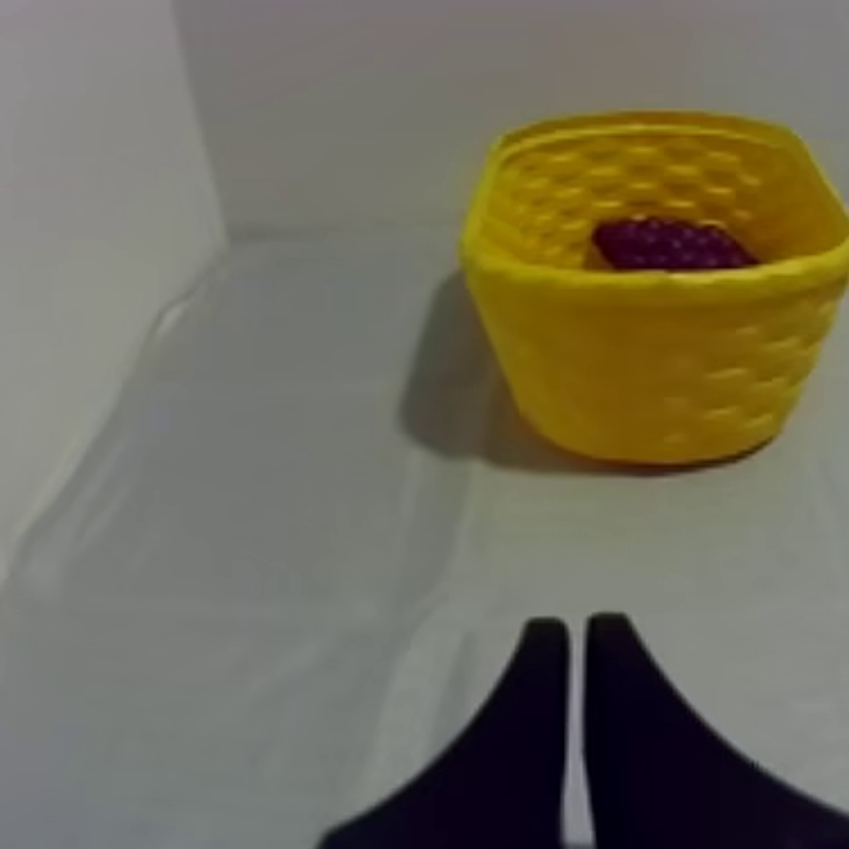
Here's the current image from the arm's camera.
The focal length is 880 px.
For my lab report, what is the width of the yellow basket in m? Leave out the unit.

0.174

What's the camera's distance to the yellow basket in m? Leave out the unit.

0.373

